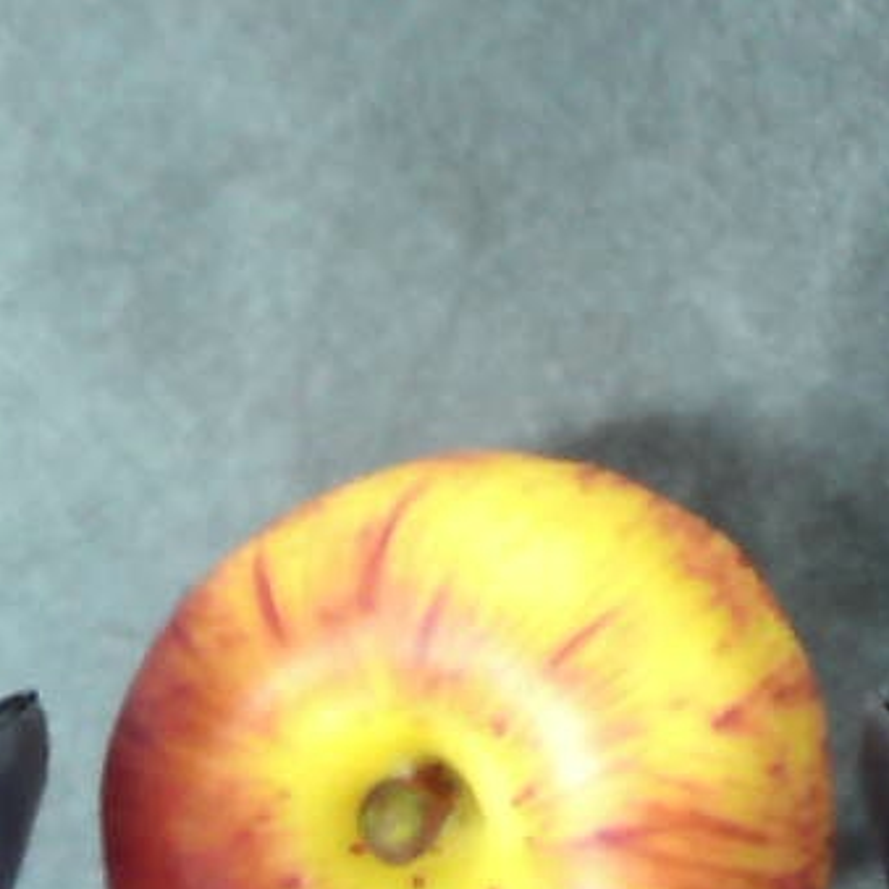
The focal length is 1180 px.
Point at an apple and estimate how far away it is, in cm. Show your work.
Pixel: (475, 788)
Opposite edges: (103, 791), (832, 791)
Size in pixels = 832 - 103 = 729 px
Physical size ≈ 6.6 cm
Distance from the camera = focal length × physical size / size in pixels = 1180 × 6.6 / 729 = 10.7 cm
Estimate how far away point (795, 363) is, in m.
0.15
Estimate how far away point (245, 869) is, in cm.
10.2
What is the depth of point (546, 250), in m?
0.16
